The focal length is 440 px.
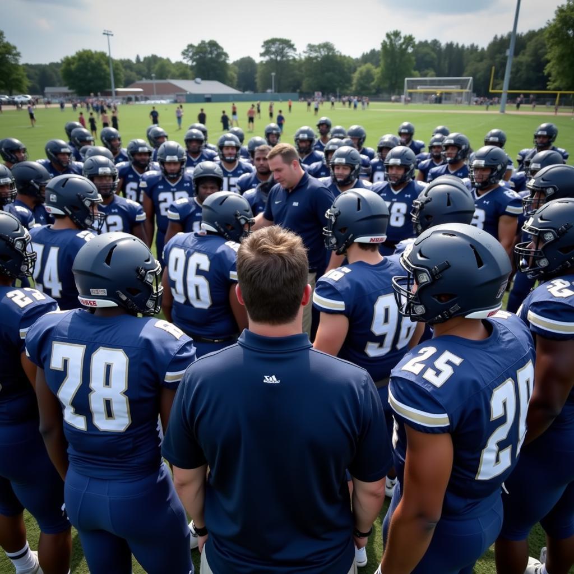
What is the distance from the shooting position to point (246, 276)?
182 centimetres

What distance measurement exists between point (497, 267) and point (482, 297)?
0.17 metres

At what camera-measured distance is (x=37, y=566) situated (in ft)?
11.2

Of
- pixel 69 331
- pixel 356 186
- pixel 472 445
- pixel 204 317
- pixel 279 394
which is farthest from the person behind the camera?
pixel 356 186

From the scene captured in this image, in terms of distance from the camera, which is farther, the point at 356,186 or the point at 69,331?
the point at 356,186

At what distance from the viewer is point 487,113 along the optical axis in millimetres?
49688

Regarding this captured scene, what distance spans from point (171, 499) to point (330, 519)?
1189mm

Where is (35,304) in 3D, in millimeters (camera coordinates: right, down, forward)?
(-1642, 112, 2893)

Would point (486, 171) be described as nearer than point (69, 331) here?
No

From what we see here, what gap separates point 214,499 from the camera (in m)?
2.04

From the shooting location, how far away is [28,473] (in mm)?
2939

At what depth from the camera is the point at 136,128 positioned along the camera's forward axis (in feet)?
121

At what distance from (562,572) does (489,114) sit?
5341 centimetres

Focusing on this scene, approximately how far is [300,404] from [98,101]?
67.0m

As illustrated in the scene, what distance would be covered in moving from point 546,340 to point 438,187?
7.60ft

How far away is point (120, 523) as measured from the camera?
2426mm

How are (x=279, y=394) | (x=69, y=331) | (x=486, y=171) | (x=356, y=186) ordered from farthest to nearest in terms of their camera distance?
(x=356, y=186) → (x=486, y=171) → (x=69, y=331) → (x=279, y=394)

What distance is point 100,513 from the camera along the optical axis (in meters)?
2.42

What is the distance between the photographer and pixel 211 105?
238 ft

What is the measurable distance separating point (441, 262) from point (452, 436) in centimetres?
84

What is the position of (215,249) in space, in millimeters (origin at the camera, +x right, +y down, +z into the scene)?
(-636, -337, 3943)

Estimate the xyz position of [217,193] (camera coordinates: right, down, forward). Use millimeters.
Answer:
(-696, -938, 4453)
